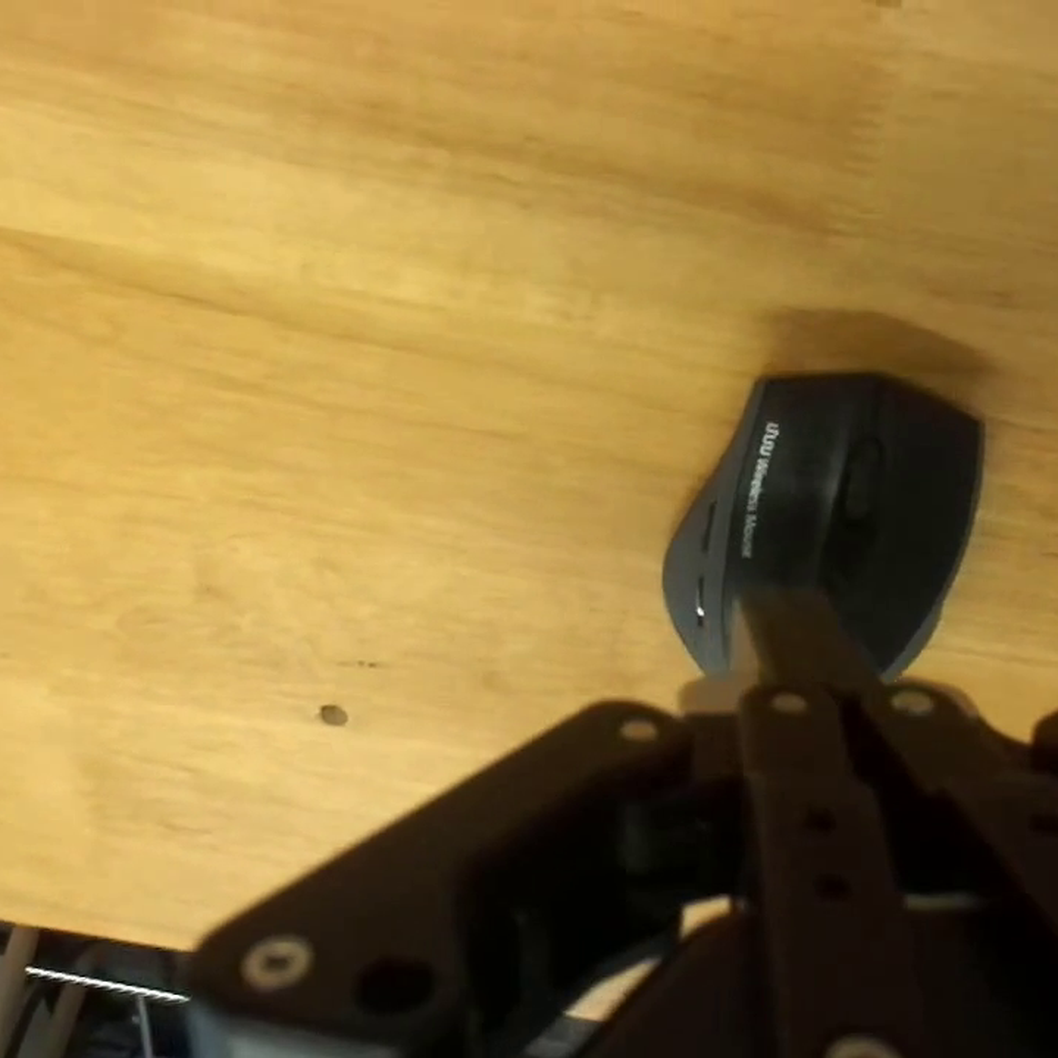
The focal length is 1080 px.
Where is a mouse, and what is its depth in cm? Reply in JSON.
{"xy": [919, 500], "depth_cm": 22.8}
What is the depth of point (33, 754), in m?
0.357
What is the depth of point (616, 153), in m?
0.219
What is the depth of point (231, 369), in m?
0.259
